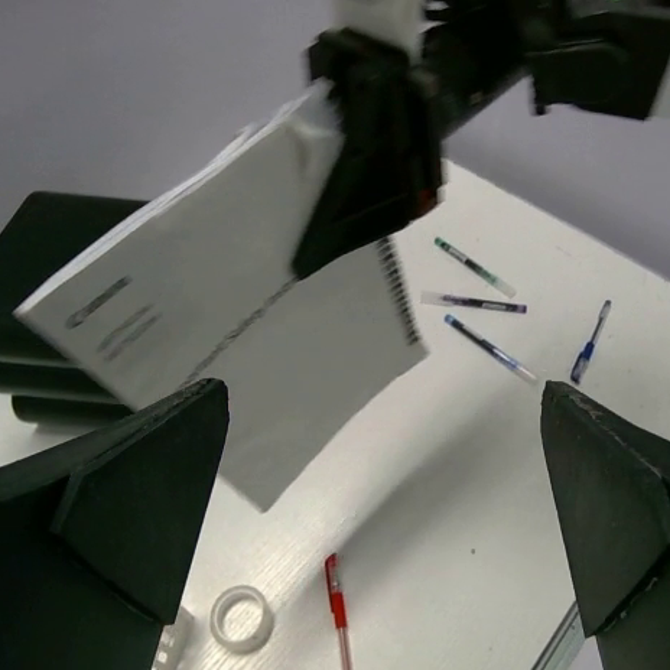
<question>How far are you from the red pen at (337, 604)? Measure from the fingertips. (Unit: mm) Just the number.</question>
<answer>439</answer>
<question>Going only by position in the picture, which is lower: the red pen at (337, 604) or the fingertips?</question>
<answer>the red pen at (337, 604)</answer>
